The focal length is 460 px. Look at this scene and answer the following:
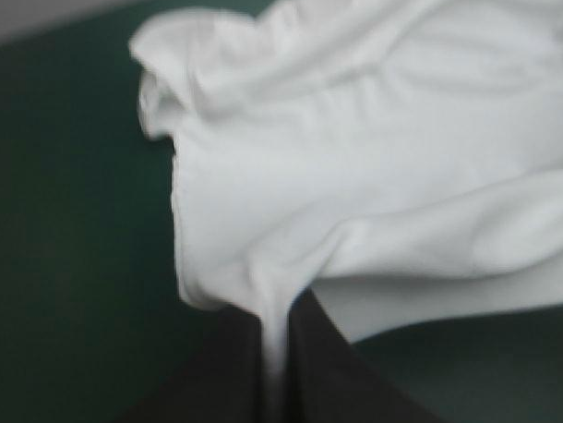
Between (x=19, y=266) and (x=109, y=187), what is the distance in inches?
4.08

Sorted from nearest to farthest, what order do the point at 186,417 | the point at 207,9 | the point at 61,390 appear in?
the point at 186,417
the point at 61,390
the point at 207,9

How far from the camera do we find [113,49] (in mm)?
489

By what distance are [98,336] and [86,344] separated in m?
0.011

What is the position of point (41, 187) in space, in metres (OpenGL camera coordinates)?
(-0.231, 0.024, -0.438)

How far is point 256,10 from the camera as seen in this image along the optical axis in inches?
19.59

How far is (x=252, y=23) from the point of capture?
1.589 feet

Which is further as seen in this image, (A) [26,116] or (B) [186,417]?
(A) [26,116]

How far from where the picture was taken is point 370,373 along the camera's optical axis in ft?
0.250

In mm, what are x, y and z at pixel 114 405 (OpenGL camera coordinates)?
(-131, -152, -366)

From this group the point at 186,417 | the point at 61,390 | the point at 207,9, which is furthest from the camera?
the point at 207,9

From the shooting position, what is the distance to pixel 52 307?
15.65 inches

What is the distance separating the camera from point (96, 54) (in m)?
0.487

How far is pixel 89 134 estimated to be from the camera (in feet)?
1.490

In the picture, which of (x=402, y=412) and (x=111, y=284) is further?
(x=111, y=284)

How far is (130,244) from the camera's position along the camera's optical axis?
41.2cm

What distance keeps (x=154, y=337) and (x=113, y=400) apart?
5.4 centimetres

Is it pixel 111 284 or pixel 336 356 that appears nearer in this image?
pixel 336 356

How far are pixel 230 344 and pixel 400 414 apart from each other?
3.3 cm

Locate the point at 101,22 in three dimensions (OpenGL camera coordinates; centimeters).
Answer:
(-20.3, 21.2, -50.4)

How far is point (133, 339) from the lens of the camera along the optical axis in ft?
1.257

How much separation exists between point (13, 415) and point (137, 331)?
11.3 centimetres

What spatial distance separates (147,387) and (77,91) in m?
0.303
